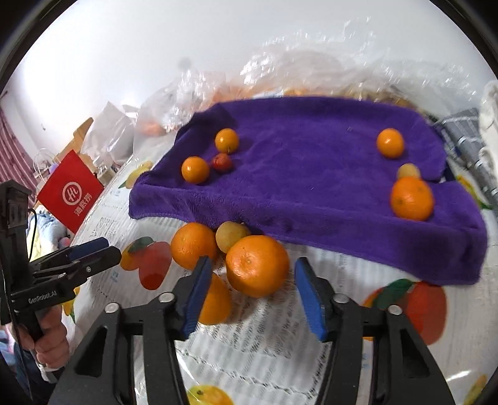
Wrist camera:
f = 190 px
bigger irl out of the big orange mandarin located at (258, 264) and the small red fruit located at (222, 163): the big orange mandarin
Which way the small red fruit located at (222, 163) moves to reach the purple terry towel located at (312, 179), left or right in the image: right.
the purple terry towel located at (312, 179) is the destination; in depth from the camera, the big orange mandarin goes farther
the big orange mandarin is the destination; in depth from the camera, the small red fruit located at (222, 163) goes closer
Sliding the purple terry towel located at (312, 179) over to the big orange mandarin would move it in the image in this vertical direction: down.
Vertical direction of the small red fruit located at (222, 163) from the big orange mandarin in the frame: up
